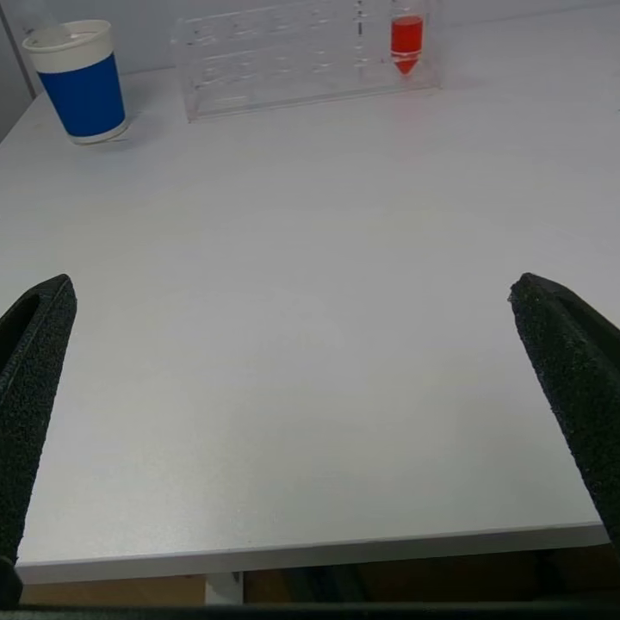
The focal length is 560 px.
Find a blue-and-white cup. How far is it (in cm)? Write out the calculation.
Location: (71, 54)
Edges: (46, 89), (118, 75)
Size in pixels = sqrt((118 - 46)**2 + (89 - 75)**2) = 73 px
Actual size ~ 6.5 cm
Distance = focal length * actual size / size in pixels = 560 * 6.5 / 73 = 49.9 cm
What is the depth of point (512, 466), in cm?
22.4
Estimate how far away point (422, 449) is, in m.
0.236
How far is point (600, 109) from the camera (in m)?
0.437
